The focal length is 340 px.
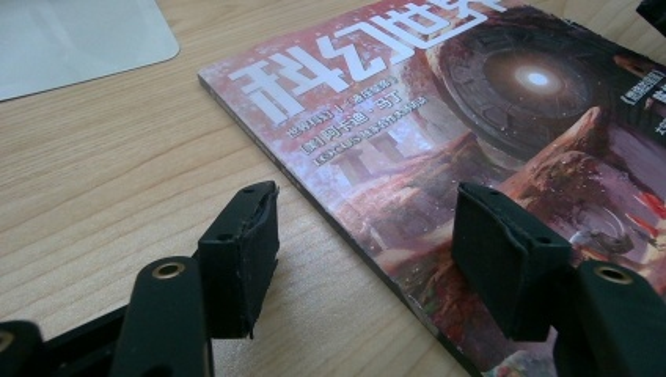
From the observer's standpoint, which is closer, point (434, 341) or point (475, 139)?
point (434, 341)

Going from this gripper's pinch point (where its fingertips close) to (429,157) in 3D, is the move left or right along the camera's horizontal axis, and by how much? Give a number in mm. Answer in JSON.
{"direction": "right", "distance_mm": 25}

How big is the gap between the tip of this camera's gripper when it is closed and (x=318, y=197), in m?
0.02

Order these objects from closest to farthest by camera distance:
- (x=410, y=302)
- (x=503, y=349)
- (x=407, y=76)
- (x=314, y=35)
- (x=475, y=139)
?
1. (x=503, y=349)
2. (x=410, y=302)
3. (x=475, y=139)
4. (x=407, y=76)
5. (x=314, y=35)

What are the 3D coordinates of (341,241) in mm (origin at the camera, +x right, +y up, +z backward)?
(3, -17, -114)

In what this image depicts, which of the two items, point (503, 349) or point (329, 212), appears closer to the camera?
point (503, 349)

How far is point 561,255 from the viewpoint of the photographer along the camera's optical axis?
0.06 meters

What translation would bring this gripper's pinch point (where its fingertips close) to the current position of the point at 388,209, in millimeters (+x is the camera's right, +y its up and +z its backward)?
(10, 0, -4)

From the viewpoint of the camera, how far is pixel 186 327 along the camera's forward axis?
0.169 feet

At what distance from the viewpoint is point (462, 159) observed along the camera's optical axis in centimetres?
12.0

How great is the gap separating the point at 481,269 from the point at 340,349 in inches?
1.75

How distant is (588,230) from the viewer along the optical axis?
10.0 cm

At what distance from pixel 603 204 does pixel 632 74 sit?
99 mm

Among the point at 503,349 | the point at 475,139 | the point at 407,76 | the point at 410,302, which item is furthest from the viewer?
the point at 407,76

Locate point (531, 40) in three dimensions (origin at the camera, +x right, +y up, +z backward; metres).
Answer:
(0.104, 0.078, -0.177)

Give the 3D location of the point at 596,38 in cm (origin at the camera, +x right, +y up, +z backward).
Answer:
(13.8, 7.9, -17.8)

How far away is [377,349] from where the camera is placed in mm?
95

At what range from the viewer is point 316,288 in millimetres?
105

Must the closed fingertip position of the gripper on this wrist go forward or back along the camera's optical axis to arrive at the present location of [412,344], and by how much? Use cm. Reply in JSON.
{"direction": "back", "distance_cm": 1.7}

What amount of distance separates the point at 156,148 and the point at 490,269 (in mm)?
126

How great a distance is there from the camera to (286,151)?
5.19 inches

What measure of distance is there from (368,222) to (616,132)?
104 mm

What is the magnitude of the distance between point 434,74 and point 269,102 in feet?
0.26

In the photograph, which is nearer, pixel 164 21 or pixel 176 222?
pixel 176 222

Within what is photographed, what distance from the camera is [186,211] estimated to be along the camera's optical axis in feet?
0.39

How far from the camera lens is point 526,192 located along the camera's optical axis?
0.11m
